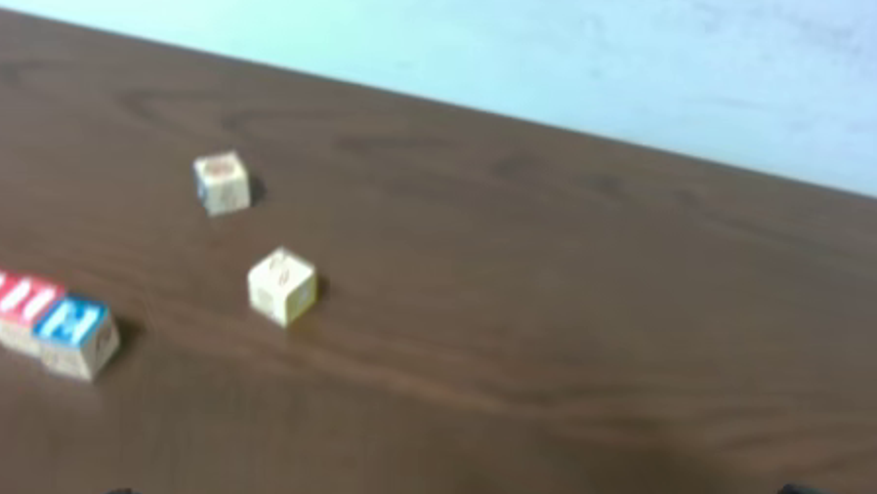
**Next, the distance between the blue-lettered block at pixel <75, 330> and the white block at pixel <284, 276>. (Unit: millimeters) Answer in JSON.**
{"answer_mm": 117}

**How much is the width of the blue-lettered block at pixel <75, 330>, in millimeters? Answer in JSON.**
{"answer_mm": 48}

**Do you know how wide the white block at pixel <284, 276> is, in millimeters? Answer in JSON.**
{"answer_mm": 43}

**Which one is more in the foreground, the white block at pixel <284, 276> or the blue-lettered block at pixel <75, 330>? Answer in JSON.**
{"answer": "blue-lettered block"}

